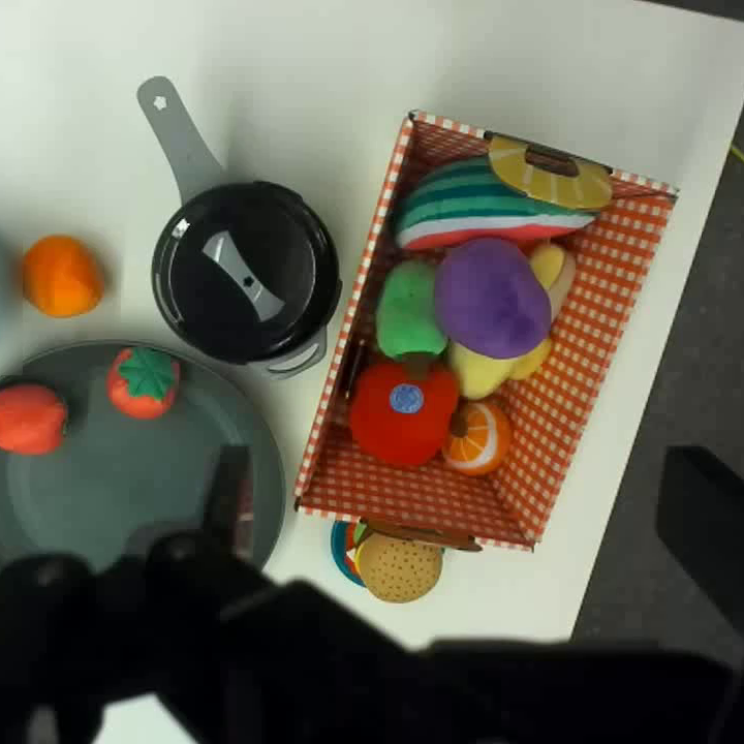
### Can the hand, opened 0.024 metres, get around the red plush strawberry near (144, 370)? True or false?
False.

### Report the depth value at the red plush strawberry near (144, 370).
0.524 metres.

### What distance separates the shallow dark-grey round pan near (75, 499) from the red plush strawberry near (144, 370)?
0.144 metres.

